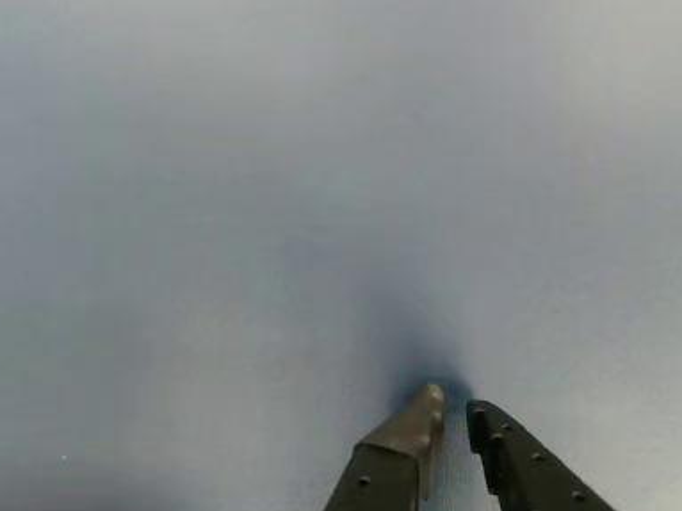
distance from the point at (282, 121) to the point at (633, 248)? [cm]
10.6

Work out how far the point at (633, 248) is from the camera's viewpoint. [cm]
11.6

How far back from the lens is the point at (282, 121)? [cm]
12.8

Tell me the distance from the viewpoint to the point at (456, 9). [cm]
12.2

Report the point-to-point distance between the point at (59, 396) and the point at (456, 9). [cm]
15.9

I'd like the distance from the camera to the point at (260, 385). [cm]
12.8

